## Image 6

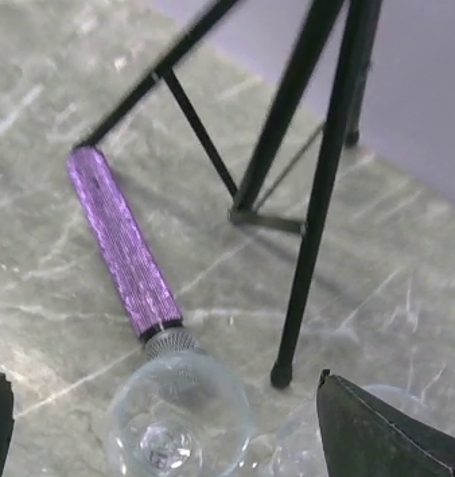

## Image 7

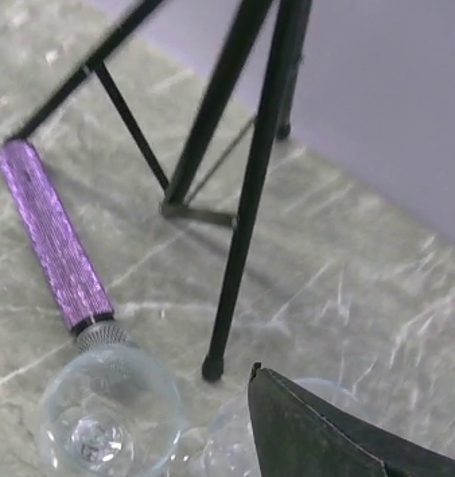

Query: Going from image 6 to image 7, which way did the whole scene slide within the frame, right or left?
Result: left
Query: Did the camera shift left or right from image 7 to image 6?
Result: left
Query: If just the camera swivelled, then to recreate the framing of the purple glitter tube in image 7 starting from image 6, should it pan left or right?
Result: right
